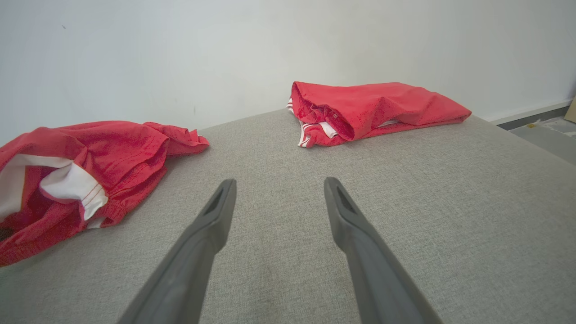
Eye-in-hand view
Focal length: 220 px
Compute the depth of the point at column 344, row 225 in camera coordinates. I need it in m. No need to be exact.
roughly 0.08m
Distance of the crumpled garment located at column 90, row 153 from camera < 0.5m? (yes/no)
yes
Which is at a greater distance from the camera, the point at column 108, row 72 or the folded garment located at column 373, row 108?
the point at column 108, row 72
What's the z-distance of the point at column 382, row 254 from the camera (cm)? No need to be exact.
roughly 7cm
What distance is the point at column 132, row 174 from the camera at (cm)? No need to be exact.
roughly 25cm
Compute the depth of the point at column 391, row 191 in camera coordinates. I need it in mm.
roughly 203mm
